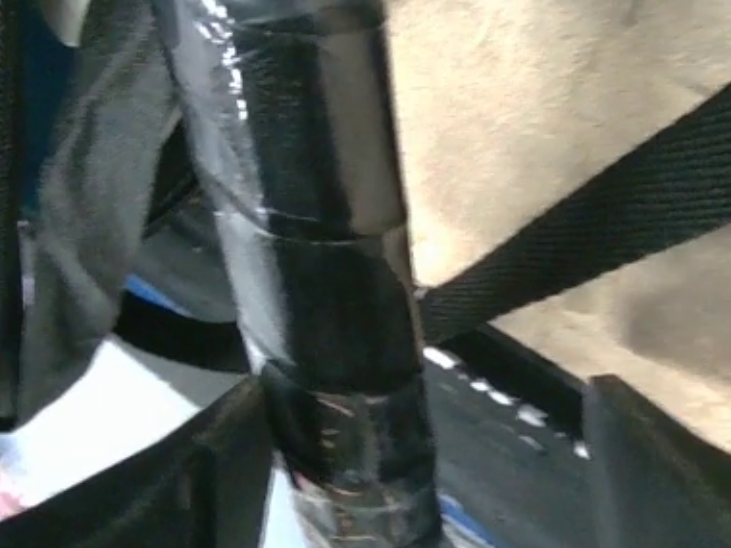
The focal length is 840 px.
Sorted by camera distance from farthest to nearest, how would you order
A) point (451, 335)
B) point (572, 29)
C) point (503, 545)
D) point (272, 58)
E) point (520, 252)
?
point (503, 545) → point (451, 335) → point (520, 252) → point (572, 29) → point (272, 58)

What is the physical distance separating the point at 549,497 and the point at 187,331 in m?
0.115

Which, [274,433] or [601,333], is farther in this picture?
[601,333]

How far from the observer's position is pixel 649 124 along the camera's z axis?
0.396 feet

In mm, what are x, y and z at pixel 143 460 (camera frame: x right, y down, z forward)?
(-27, 23, 104)

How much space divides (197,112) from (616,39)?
2.35 inches

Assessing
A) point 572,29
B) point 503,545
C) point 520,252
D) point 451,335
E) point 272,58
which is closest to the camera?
point 272,58

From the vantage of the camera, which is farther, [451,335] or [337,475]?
[451,335]

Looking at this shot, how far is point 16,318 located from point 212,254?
0.188 feet

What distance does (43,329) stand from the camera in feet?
0.613

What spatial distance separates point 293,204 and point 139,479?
36mm

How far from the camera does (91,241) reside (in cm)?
16.9

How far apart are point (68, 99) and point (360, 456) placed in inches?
2.99

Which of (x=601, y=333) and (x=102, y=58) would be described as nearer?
(x=102, y=58)

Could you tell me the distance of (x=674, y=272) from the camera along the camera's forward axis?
0.134m

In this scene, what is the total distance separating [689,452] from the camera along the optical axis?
0.325 ft

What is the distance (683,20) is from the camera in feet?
0.352

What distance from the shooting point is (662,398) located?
0.156 meters

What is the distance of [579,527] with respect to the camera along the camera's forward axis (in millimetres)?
196

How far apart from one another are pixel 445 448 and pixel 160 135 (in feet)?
0.362

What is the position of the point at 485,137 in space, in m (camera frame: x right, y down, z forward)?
(0.021, -0.024, 0.145)

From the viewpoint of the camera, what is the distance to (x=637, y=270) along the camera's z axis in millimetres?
140

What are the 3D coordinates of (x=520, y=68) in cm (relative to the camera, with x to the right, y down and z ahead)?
(2.4, -3.2, 13.0)
